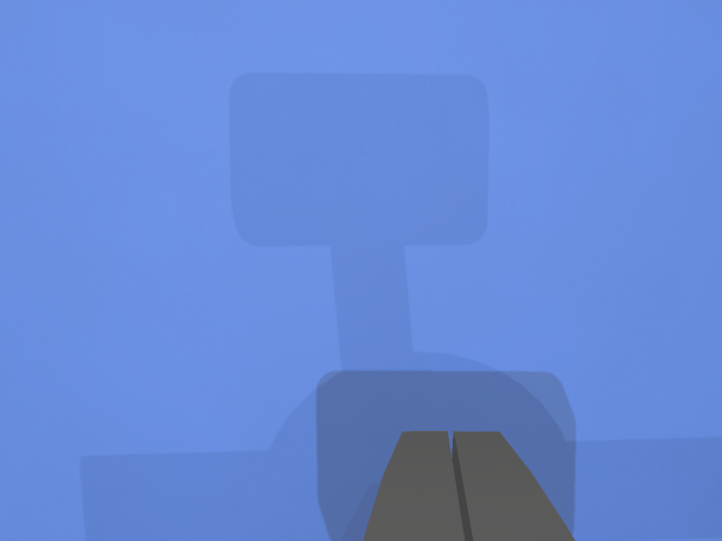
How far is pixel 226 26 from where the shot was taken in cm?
10.7

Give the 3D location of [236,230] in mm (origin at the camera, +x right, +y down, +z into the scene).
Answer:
(-24, -8, 111)

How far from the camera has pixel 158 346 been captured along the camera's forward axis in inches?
4.43

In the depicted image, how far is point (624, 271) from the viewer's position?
4.44 inches

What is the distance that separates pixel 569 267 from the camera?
11.3 cm

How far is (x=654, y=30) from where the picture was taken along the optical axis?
0.11 metres

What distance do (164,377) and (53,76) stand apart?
2.43 inches

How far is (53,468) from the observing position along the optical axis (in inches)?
4.49

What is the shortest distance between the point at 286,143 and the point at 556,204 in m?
0.06

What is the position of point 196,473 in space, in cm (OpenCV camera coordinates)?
(-3.3, 4.1, 11.5)

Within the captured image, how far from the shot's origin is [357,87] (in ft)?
0.36

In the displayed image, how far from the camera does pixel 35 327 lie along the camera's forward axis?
0.366ft

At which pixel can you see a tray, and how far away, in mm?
(376, 255), 112 mm

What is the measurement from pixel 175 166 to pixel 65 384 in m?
0.05

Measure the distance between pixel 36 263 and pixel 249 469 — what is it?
0.192 ft
